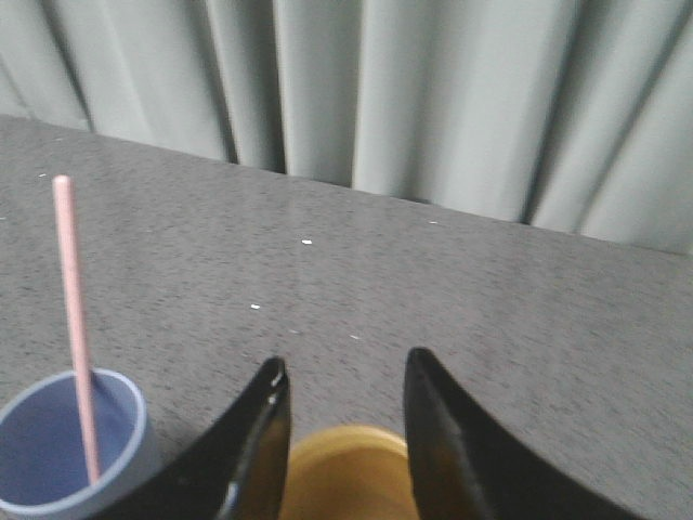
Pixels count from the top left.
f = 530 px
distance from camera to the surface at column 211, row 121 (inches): 24.6
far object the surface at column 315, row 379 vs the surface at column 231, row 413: surface at column 315, row 379
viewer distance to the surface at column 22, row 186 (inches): 24.1
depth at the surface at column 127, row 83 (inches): 24.6
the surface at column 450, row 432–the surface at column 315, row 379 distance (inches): 13.5
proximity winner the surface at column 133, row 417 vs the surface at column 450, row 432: surface at column 450, row 432
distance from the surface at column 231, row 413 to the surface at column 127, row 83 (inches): 24.6
